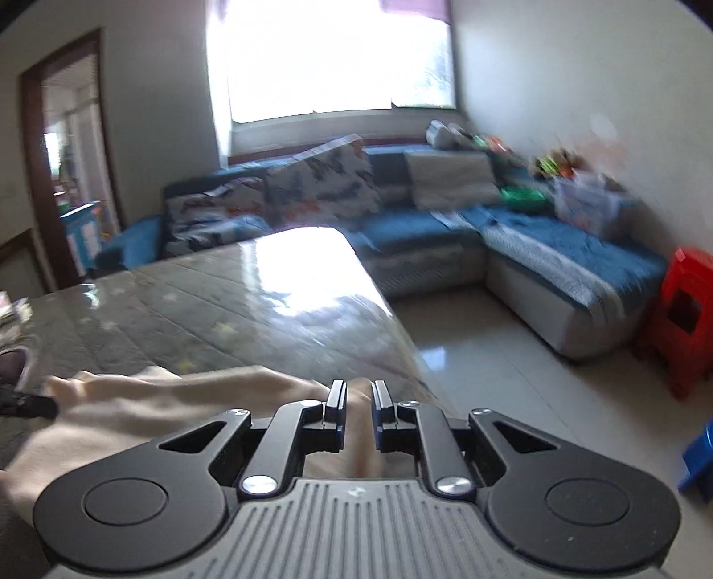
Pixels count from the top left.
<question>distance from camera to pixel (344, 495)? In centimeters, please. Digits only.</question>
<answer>5.5</answer>
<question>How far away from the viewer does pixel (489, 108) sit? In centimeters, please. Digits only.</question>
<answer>217.1</answer>
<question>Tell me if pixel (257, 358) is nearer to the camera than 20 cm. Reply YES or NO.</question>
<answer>NO</answer>
